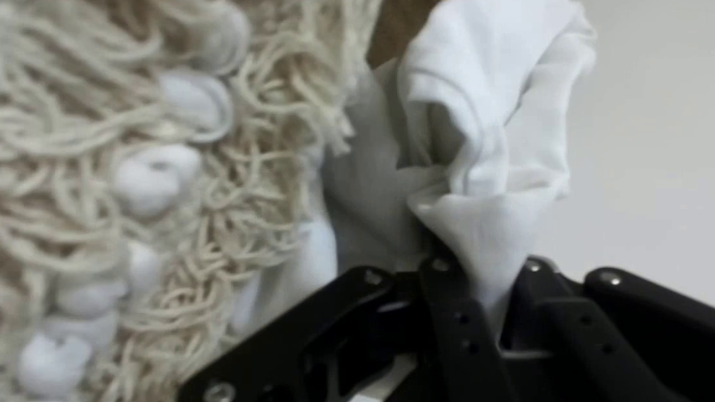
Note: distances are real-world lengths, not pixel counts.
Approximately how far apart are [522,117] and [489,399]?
0.086 m

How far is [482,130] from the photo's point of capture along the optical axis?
0.124 m

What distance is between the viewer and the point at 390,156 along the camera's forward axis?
0.143 meters

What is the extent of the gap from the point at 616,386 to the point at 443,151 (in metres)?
0.075

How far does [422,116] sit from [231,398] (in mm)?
83

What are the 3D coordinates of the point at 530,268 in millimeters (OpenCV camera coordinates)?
(46, 18, 124)

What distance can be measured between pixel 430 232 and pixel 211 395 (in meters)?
0.081

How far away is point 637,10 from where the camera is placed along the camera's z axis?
44.0 cm

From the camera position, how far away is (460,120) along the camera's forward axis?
4.77 inches

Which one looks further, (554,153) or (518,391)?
(554,153)

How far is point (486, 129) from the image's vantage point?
124mm

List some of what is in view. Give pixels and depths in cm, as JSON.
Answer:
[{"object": "cloth", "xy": [482, 83], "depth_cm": 12.6}]

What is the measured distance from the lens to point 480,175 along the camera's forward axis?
126mm

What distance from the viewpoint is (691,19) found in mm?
431

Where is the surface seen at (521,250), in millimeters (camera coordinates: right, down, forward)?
(42, 13, 120)

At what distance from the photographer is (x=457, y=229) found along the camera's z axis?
0.124 meters

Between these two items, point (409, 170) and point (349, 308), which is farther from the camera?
point (409, 170)

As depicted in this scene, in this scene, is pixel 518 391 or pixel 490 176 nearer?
pixel 518 391
